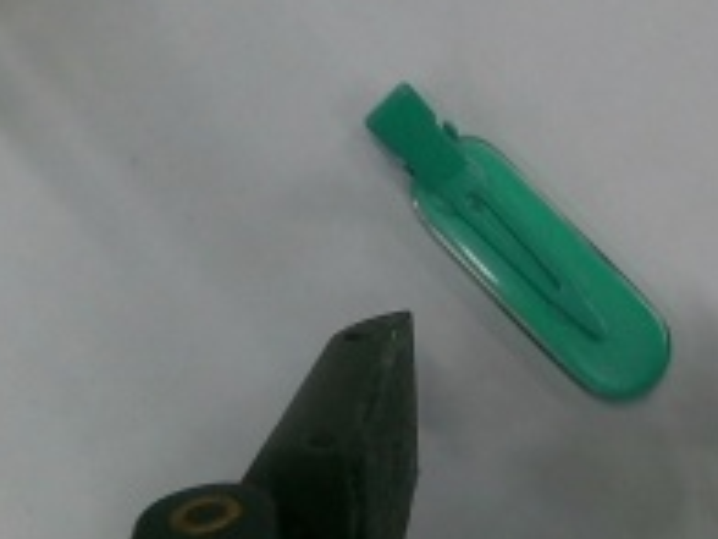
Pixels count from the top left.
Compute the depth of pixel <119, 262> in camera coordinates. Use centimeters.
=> Roughly 12.6cm from the viewpoint.
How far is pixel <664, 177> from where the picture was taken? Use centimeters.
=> The camera is 10.9cm from pixel <664, 177>.
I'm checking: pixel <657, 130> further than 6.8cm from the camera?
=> yes
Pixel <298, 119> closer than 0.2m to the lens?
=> yes
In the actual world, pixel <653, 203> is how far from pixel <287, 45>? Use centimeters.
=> My estimate is 5.7cm.
